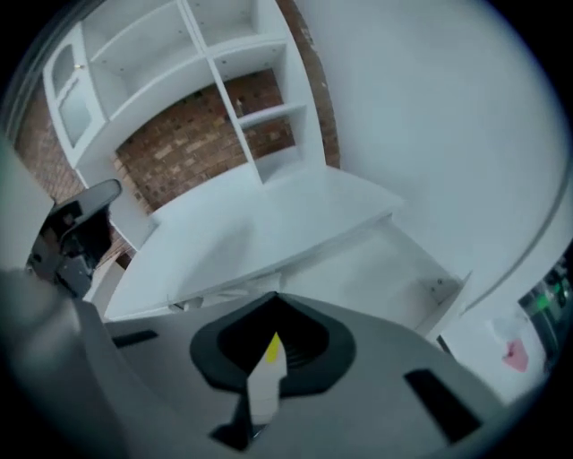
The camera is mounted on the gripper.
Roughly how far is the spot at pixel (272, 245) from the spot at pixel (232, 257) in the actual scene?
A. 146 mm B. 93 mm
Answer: B.
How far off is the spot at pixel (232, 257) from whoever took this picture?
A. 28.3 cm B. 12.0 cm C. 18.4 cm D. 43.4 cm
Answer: A.
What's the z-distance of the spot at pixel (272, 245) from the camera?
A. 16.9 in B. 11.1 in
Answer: B.
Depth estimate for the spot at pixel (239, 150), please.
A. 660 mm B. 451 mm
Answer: A.
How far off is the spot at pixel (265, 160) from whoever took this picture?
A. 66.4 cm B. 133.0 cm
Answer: A.
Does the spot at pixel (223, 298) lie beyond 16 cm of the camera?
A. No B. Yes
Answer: B.
